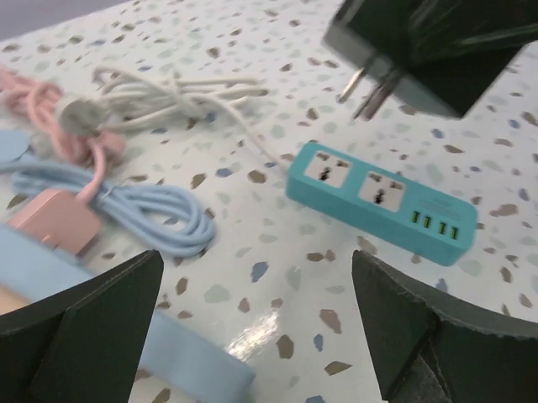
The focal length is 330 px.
### Coming at the blue power strip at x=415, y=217 from the side opposite the gripper: is that from the left or right in the image?
Right.

### Which way should the gripper drift, right or left, to bump into the blue power strip?
Right.

### If a sonar at the camera pinged, whose echo would come back first, the black plug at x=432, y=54 or the blue power strip?
The black plug.

### Would the black plug need a longer hook than the blue power strip to pull it in to the camera?
No.

### Which side edge of the frame is the black plug closest to: left or right?
Right.

